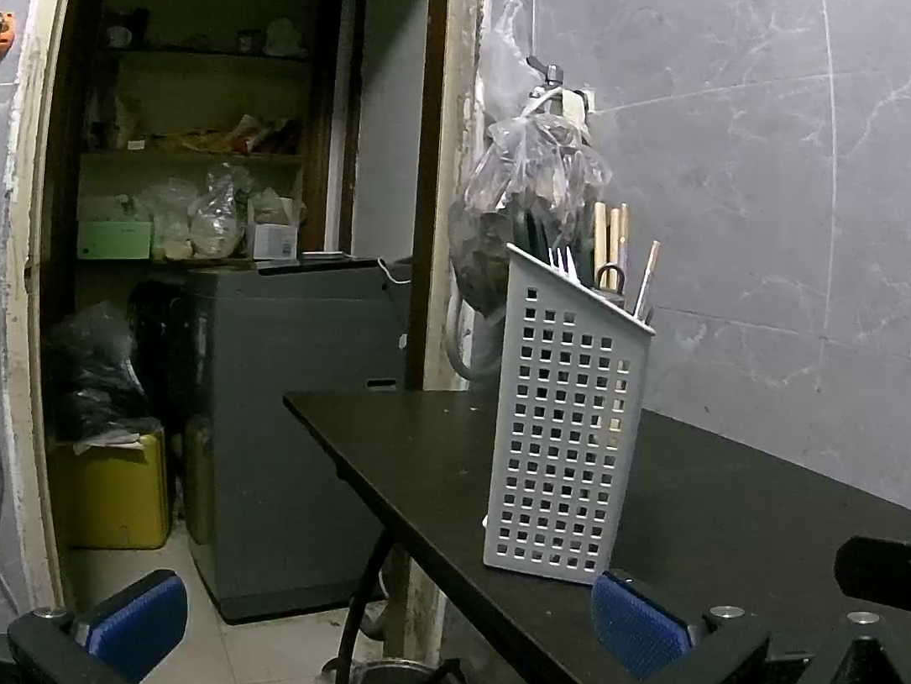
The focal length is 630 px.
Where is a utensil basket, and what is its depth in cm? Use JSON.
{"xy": [562, 424], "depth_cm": 31.5}
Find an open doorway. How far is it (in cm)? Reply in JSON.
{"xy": [248, 181], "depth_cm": 211.7}
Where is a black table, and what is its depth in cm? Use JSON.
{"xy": [761, 508], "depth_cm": 46.5}
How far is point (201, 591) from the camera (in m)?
1.626
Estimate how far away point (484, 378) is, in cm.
109.3
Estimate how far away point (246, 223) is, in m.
2.153
